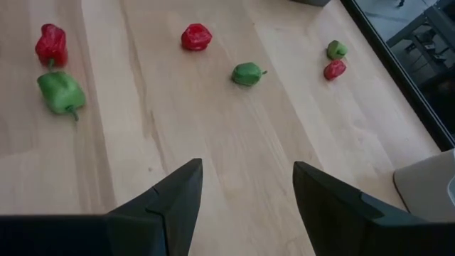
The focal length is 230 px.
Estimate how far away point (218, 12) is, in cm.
34.8
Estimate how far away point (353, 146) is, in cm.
33.7
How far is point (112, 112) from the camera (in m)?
0.22
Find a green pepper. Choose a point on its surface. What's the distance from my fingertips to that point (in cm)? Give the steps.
Where the fingertips would meet: pixel (250, 169), depth ≈ 10.9 cm
Green pepper: pixel (64, 95), depth ≈ 18.9 cm
Ahead = object depth − fingertip depth = 18.9 − 10.9 = 8.0 cm
Right of the fingertips ≈ -14.6 cm
Down from the fingertips ≈ -4.7 cm
Straight-line distance = √(ahead² + right² + down²) = √(8.0² + (-14.6)² + (-4.7)²) = 17.3 cm
